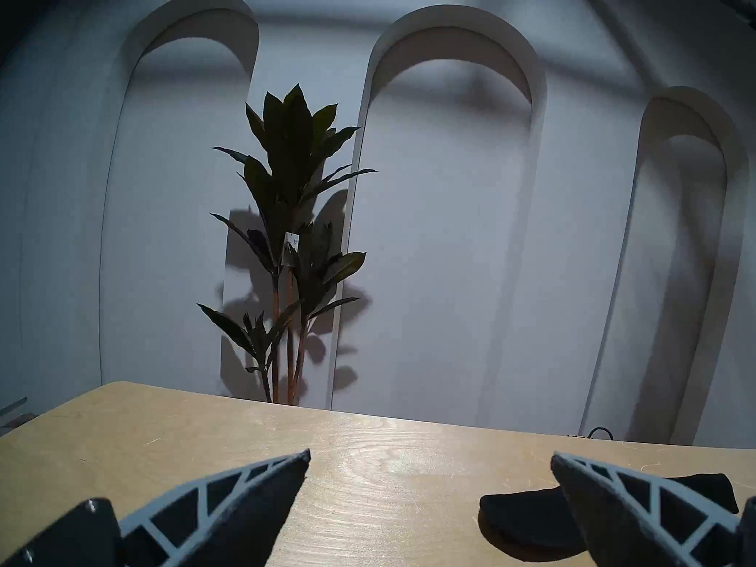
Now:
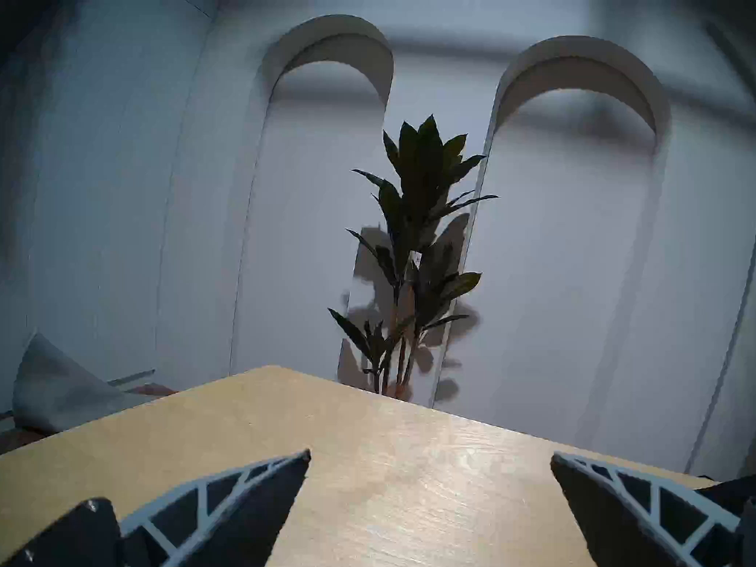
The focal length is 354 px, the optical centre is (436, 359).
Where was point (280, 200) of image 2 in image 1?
[139, 189]
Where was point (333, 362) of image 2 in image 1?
[214, 364]
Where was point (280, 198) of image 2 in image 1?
[138, 187]
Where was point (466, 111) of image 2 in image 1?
[339, 84]
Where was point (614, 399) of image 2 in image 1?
[509, 367]
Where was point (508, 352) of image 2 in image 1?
[404, 332]
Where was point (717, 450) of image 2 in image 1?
[608, 403]
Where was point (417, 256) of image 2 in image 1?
[294, 238]
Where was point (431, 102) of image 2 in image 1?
[298, 73]
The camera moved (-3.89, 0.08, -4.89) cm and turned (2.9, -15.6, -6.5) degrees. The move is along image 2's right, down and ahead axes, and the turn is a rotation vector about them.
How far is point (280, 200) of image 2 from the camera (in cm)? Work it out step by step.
Same point in image 1: (139, 189)
Lens distortion: too large to triangulate
Estimated depth ≈ 190.0 cm
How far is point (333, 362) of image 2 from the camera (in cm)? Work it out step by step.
Same point in image 1: (214, 364)
Lens distortion: too large to triangulate
Estimated depth ≈ 200.0 cm
